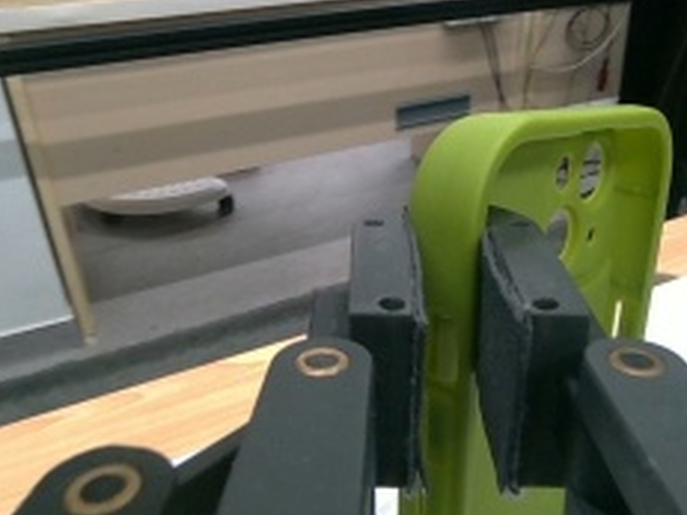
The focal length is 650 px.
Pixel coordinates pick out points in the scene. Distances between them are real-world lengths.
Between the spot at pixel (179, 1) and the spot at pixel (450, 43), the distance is 25.4in.
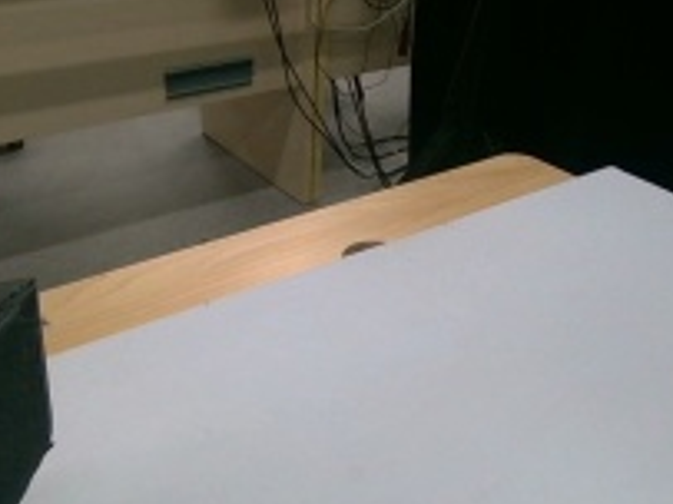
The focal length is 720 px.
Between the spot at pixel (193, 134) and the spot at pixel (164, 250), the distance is 26.3in.
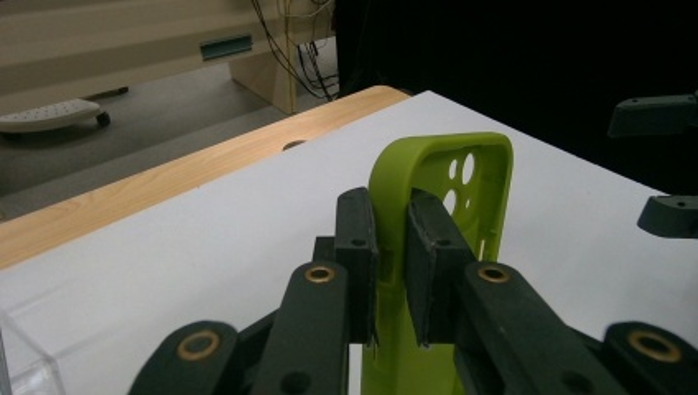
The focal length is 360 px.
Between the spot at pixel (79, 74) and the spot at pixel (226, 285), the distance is 48.2in.
